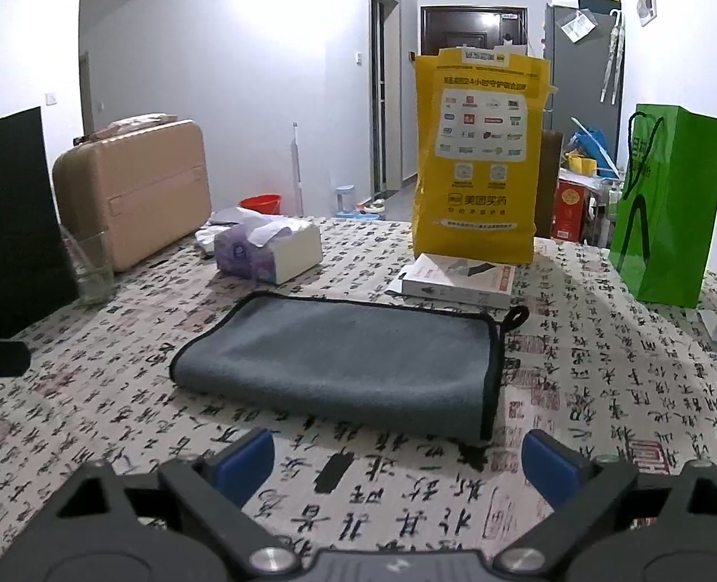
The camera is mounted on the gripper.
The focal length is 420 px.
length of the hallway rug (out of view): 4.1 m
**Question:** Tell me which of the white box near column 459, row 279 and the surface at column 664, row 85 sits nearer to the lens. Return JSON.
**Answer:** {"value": "white box near column 459, row 279"}

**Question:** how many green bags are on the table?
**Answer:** just one

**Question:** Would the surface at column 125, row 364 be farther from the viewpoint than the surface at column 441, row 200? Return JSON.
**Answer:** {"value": false}

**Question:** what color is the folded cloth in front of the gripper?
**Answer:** The folded cloth is grey with black edging.

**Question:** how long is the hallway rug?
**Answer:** 4.1 m

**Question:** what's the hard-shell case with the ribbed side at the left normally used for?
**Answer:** carrying clothes and belongings when travelling

